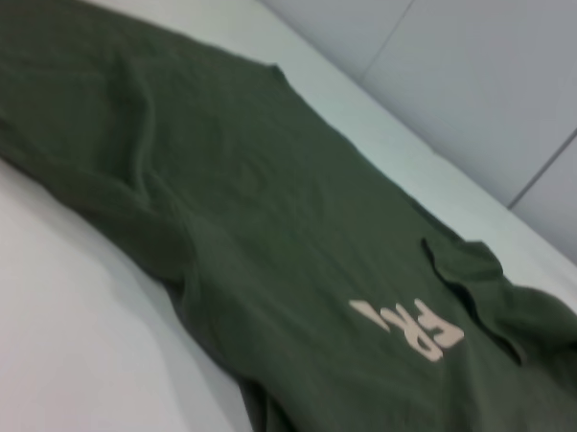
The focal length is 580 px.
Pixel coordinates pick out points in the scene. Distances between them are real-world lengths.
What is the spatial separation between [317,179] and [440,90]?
57.2 cm

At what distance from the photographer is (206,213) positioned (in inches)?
15.92

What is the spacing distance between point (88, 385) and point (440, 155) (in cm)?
87.2

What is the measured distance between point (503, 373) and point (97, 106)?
1.226 ft

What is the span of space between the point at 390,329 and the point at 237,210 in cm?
14.0

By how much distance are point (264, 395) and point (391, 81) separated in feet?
3.05

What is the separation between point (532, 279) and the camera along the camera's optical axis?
0.71 meters

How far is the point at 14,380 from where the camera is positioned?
22.4 cm

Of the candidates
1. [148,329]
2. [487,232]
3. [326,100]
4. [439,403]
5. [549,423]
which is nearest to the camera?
[148,329]

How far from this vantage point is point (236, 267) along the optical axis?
0.34 metres

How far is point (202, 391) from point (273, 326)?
5.2cm

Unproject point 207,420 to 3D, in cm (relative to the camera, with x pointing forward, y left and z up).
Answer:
(26.1, 3.6, -9.1)

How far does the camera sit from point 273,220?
1.484 feet

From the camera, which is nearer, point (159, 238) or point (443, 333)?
point (159, 238)

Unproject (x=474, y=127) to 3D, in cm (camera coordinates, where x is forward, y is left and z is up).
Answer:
(102.6, -32.2, 15.3)

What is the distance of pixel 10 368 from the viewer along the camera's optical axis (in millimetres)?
227

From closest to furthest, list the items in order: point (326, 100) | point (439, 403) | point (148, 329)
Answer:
point (148, 329) < point (439, 403) < point (326, 100)

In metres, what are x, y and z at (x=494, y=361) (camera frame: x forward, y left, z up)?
(0.463, -0.160, -0.114)

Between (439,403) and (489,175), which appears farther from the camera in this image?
(489,175)

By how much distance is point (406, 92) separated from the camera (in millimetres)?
1104

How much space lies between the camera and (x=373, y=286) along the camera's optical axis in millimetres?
455

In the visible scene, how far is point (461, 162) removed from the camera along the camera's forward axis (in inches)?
40.98

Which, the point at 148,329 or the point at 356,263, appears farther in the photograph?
the point at 356,263
